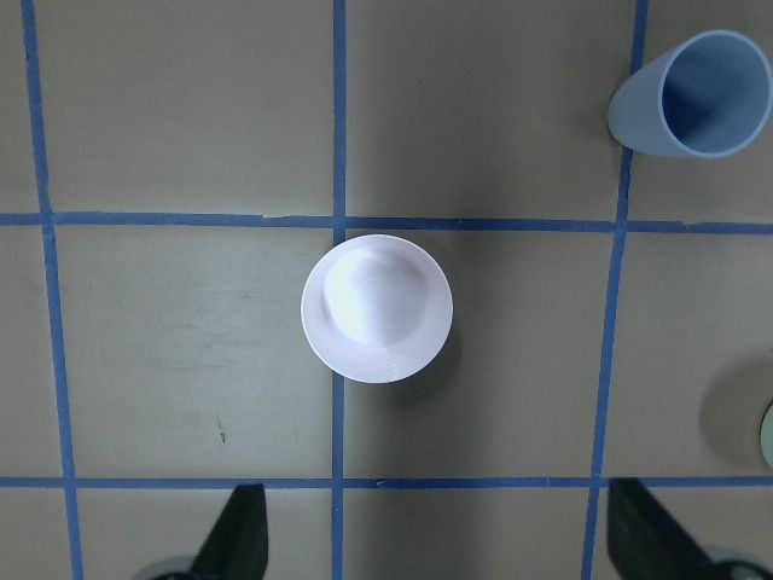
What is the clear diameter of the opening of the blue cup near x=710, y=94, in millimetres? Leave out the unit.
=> 72
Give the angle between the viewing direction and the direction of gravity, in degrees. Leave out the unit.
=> 11
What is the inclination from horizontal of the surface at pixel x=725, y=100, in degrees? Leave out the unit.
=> 82
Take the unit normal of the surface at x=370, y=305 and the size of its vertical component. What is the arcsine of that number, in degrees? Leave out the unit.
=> 89
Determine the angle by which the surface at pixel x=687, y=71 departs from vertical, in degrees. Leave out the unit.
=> 6
